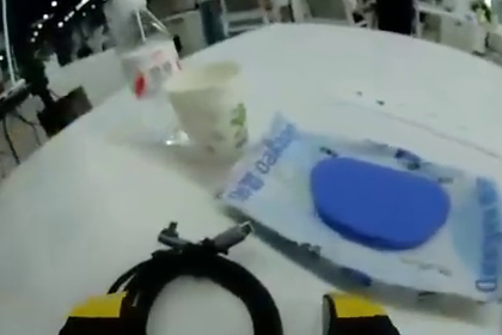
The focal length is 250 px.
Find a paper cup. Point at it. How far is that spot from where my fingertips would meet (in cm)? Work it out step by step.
Where the fingertips would meet: at (247, 290), depth ≈ 12.8 cm
Paper cup: at (203, 92), depth ≈ 17.8 cm
Ahead = object depth − fingertip depth = 17.8 − 12.8 = 5.0 cm
Right of the fingertips ≈ -2.8 cm
Down from the fingertips ≈ -12.5 cm
Distance = √(ahead² + right² + down²) = √(5.0² + (-2.8)² + (-12.5)²) = 13.8 cm
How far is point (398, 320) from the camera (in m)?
0.101
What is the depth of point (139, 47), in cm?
20.6
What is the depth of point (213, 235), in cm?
17.6
